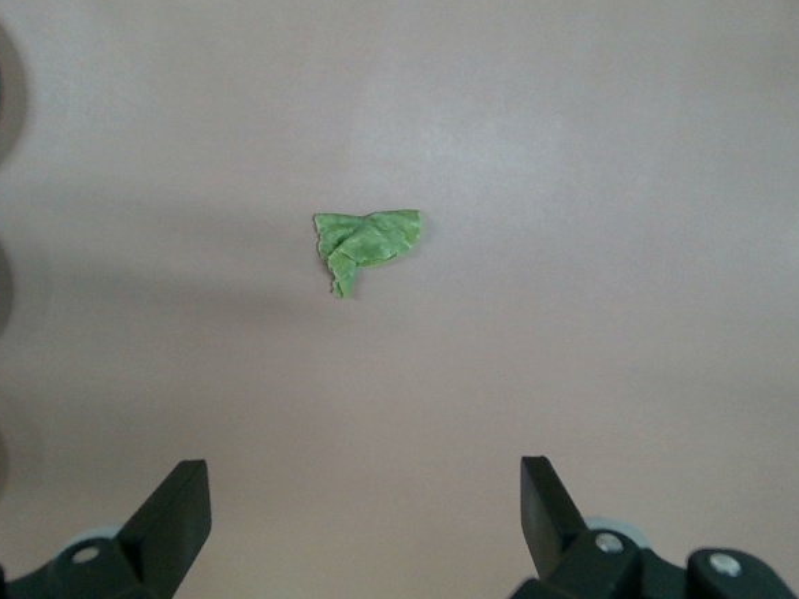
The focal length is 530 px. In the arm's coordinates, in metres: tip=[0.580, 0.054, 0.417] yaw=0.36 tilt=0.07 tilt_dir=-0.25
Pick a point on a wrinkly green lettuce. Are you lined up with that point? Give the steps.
Wrinkly green lettuce: pixel (364, 245)
Where the gripper would land: (364, 267)
Error right in the picture ≈ 0.001 m
Error up in the picture ≈ 0.025 m
Picture right, in the arm's axes = (cos(yaw), sin(yaw)) = (cos(0.36), sin(0.36)) = (0.936, 0.352)
Picture up, in the arm's axes = (-sin(yaw), cos(yaw)) = (-0.352, 0.936)
Move = error right × picture right + error up × picture up = 0.001 × (0.936, 0.352) + 0.025 × (-0.352, 0.936) = (-0.008, 0.024) m
Target = tip + move = (0.580, 0.054) + (-0.008, 0.024) = (0.572, 0.078) m
Length of the move = √((-0.008)² + 0.024²) = 0.025 m
Lined up (within 0.02 m)? 0.025 ≥ 0.02, so no
